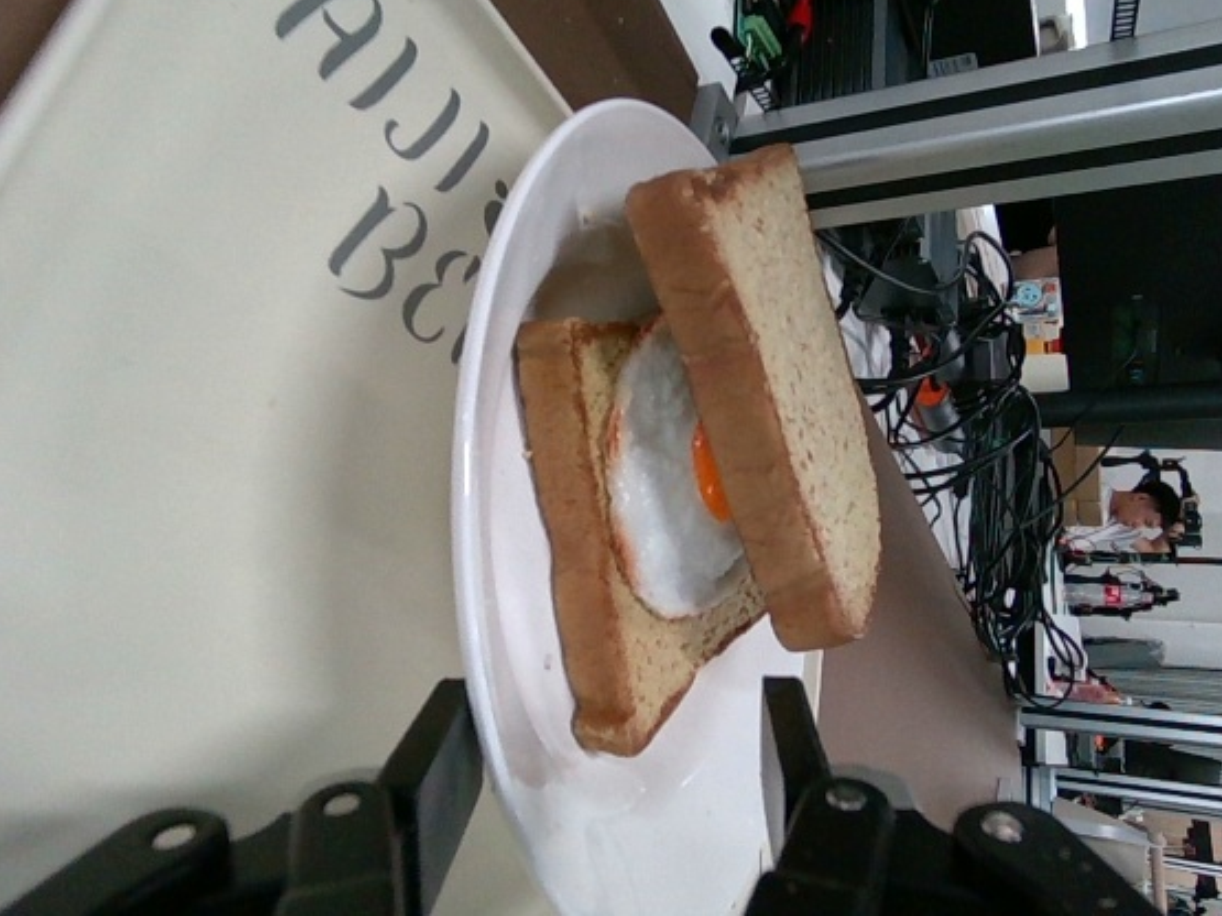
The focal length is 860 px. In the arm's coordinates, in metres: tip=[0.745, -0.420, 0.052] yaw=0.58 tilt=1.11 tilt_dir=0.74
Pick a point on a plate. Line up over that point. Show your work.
Plate: at (659, 829)
Spot straight below the gripper: (517, 704)
Gap right in the image: about 0.057 m
Gap up in the image: about -0.048 m
Image right, in the arm's axes = (cos(yaw), sin(yaw)) = (cos(0.58), sin(0.58)) = (0.836, 0.548)
Image up, in the arm's axes = (-sin(yaw), cos(yaw)) = (-0.548, 0.836)
Move = gap right * image right + gap up * image up = 0.057 * (0.836, 0.548) + (-0.048) * (-0.548, 0.836) = (0.074, -0.009) m
New position = tip + move = (0.745, -0.420) + (0.074, -0.009) = (0.819, -0.429) m
Distance to move = sqrt(0.074^2 + (-0.009)^2) = 0.075 m
Lined up already (within 0.02 m)? 0.075 >= 0.02, so no
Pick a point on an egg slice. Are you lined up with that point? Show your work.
Egg slice: at (679, 542)
Spot straight below the gripper: (517, 704)
Gap right in the image: about 0.048 m
Gap up in the image: about 0.028 m
Image right, in the arm's axes = (cos(yaw), sin(yaw)) = (cos(0.58), sin(0.58)) = (0.836, 0.548)
Image up, in the arm's axes = (-sin(yaw), cos(yaw)) = (-0.548, 0.836)
Move = gap right * image right + gap up * image up = 0.048 * (0.836, 0.548) + 0.028 * (-0.548, 0.836) = (0.025, 0.050) m
New position = tip + move = (0.745, -0.420) + (0.025, 0.050) = (0.770, -0.370) m
Distance to move = sqrt(0.025^2 + 0.050^2) = 0.056 m
Lined up (within 0.02 m)? 0.056 >= 0.02, so no
